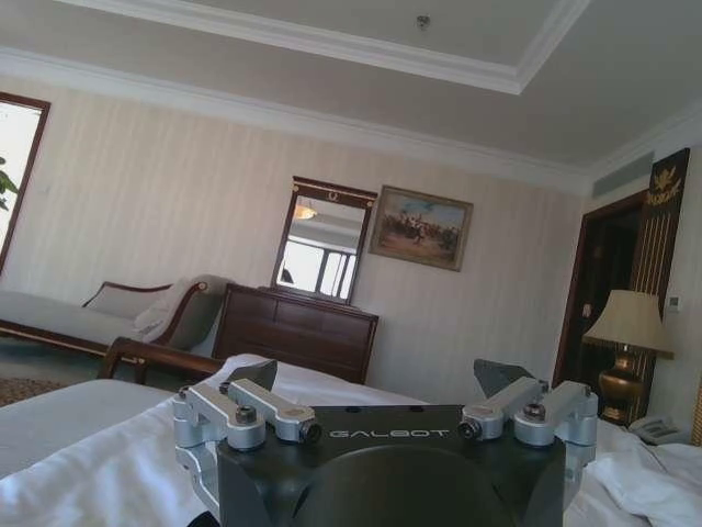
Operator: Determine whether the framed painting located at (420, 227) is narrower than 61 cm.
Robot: no
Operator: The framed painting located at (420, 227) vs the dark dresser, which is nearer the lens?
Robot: the dark dresser
